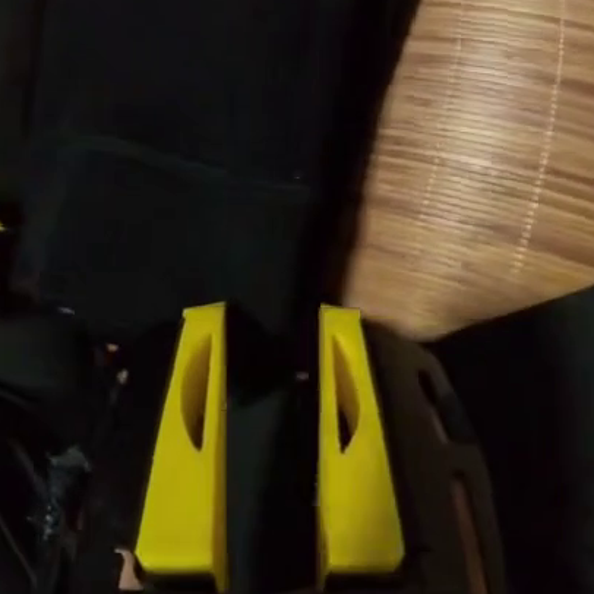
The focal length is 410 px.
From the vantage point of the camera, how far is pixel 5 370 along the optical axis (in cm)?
28.1

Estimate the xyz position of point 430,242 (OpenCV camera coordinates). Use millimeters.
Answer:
(76, -32, 227)

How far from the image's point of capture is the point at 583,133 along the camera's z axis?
0.609 ft

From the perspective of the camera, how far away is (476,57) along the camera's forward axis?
0.205 metres

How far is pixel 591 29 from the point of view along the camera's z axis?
0.173 m

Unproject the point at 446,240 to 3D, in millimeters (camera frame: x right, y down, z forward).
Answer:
(84, -33, 223)

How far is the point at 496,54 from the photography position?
7.85 inches

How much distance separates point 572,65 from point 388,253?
0.157m

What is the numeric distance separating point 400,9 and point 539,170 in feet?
0.424

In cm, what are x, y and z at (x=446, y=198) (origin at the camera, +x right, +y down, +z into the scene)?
(8.4, -5.6, 22.1)

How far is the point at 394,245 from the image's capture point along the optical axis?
23.7 cm

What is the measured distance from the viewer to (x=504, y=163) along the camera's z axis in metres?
0.206

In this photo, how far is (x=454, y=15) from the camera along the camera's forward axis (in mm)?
206

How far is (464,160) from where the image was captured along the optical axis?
0.214 meters

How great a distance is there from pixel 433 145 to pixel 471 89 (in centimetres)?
4.0
